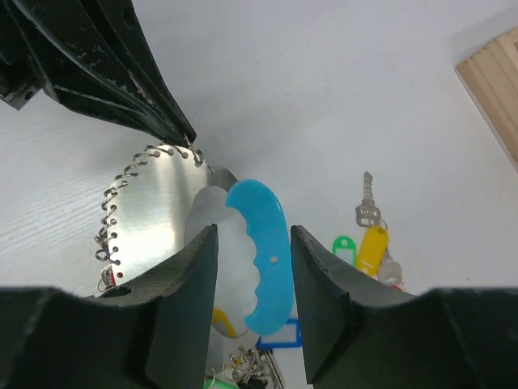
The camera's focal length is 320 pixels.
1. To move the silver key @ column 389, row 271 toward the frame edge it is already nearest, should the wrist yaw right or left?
Left.
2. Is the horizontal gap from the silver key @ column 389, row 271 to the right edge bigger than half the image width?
No.
